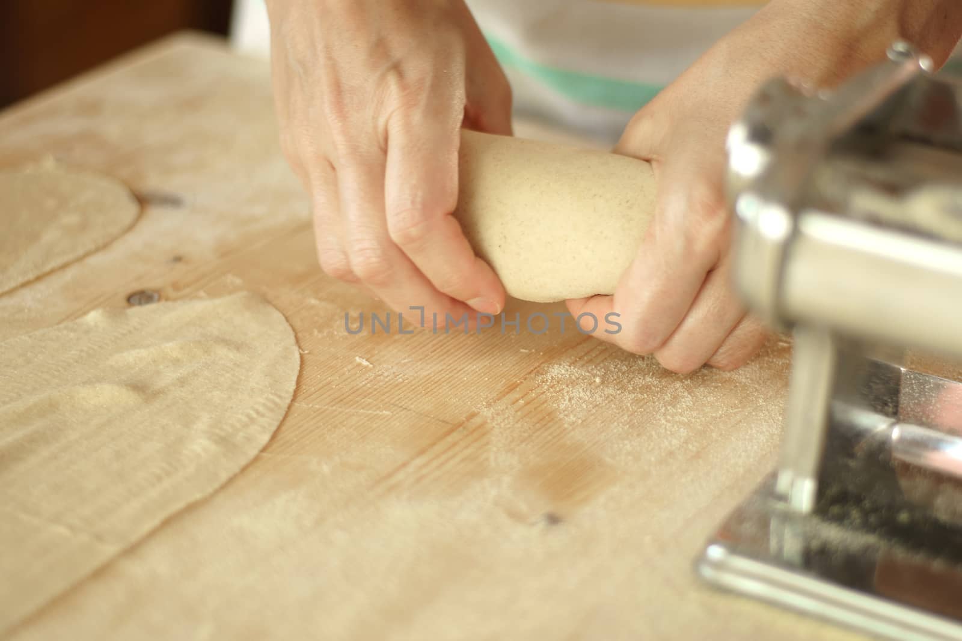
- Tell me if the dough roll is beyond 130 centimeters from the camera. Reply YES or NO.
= NO
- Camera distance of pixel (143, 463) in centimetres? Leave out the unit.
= 54.5
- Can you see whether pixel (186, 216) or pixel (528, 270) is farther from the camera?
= pixel (186, 216)
